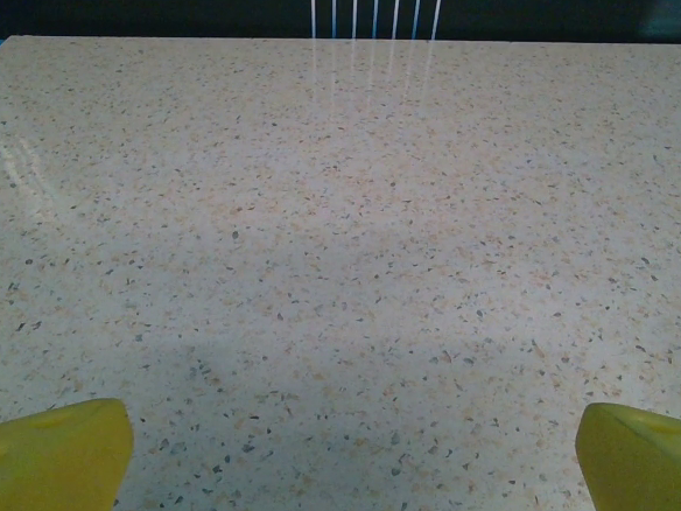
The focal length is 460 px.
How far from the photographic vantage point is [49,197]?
254 mm

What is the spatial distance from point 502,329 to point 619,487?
12.2 cm

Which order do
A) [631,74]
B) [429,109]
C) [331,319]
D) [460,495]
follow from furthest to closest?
1. [631,74]
2. [429,109]
3. [331,319]
4. [460,495]

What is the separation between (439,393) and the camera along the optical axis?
17.8 centimetres

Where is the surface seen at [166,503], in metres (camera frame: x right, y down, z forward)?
(-0.058, 0.083, 0.151)

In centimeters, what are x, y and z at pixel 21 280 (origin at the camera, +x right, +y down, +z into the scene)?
(-15.1, 1.2, 21.4)

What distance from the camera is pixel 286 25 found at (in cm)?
41.1

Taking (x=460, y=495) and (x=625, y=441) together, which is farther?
(x=460, y=495)

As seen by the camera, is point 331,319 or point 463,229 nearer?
point 331,319

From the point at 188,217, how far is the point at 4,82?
226mm

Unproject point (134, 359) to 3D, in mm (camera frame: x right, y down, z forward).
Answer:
(-85, 43, 187)

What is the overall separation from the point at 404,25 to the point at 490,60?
0.284 feet

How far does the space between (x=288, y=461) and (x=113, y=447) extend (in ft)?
0.27

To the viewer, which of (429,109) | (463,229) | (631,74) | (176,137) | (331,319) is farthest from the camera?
(631,74)

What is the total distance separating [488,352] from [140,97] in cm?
29.5

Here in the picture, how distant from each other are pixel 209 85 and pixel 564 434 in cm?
32.0

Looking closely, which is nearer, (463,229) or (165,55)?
(463,229)

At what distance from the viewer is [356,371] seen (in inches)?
7.25

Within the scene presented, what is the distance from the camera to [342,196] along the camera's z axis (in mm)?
258

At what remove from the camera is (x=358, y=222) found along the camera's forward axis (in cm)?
24.4

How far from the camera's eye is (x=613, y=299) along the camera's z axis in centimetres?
21.2

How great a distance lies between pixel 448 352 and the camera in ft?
0.63

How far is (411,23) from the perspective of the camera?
41.1 centimetres
